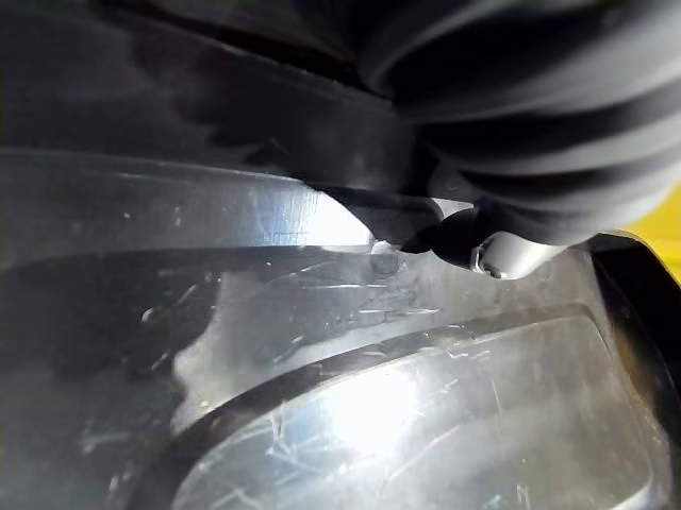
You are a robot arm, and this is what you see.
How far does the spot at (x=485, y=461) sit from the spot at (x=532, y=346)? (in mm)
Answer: The distance is about 50 millimeters.
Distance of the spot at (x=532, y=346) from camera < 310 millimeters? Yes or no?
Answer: yes
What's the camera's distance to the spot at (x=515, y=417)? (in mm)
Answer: Roughly 123 millimeters from the viewpoint.
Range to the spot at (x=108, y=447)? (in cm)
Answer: The spot at (x=108, y=447) sits about 7.8 centimeters away.
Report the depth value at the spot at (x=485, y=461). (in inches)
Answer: Looks like 4.5 inches.
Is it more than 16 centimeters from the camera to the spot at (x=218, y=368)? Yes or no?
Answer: no
